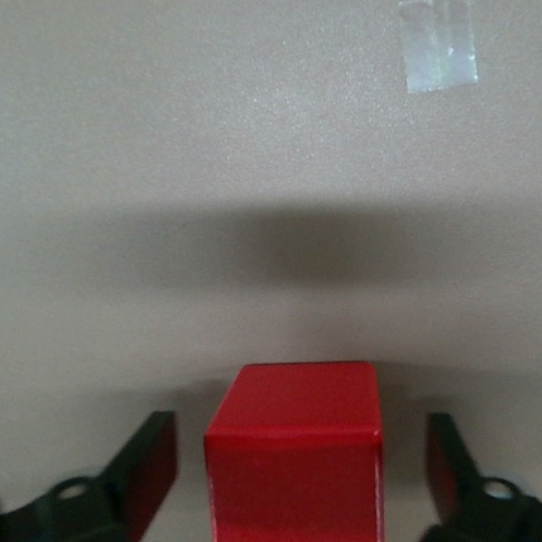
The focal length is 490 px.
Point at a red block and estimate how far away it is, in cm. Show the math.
Location: (293, 437)
Endpoints: (206, 452), (380, 452)
Apparent span = 380 - 206 = 174 px
Physical span ~ 4.8 cm
Distance from the camera = focal length * physical span / apparent span = 490 * 4.8 / 174 = 13.5 cm
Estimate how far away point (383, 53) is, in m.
0.162
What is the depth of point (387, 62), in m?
0.162
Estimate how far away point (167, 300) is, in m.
0.176
